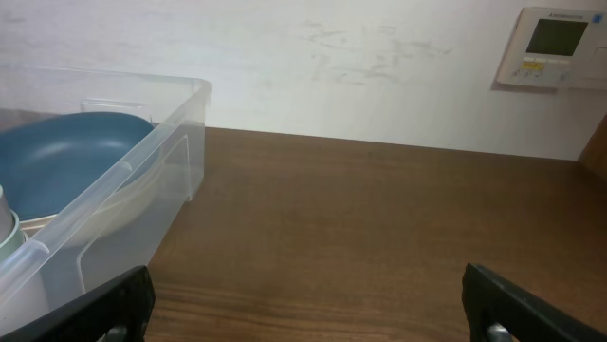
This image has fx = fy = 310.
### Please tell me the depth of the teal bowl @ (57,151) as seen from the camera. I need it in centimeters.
39.6 cm.

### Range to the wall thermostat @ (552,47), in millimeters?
512 mm.

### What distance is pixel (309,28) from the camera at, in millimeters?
528 mm.

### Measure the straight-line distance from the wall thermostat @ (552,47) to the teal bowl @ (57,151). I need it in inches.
30.3 in.

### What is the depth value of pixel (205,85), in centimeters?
38.7 cm.

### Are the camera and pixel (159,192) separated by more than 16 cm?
Yes.

